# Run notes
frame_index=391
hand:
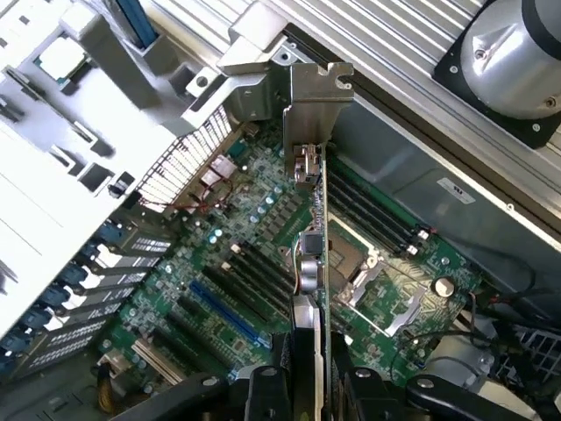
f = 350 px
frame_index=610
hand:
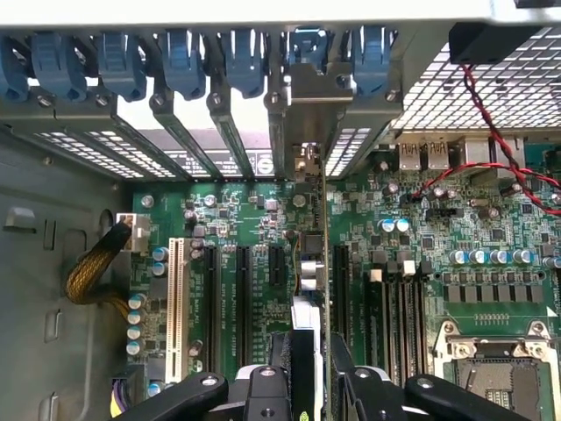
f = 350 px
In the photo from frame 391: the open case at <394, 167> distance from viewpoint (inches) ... 12.0
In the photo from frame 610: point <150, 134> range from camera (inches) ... 5.7
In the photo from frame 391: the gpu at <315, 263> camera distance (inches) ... 5.3
